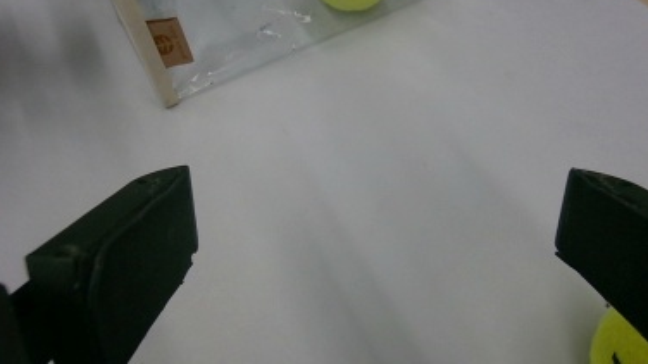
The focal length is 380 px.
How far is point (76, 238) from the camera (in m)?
0.057
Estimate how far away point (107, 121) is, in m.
0.249
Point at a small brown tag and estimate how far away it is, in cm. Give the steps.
Pixel: (166, 30)
Edge pixels: (161, 19), (179, 64)
Span in pixels = √((179 - 161)² + (64 - 19)²) = 48 px
True span ≈ 2.9 cm
Depth = focal length · true span / span in pixels = 380 · 2.9 / 48 = 23.0 cm
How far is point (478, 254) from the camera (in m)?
0.201
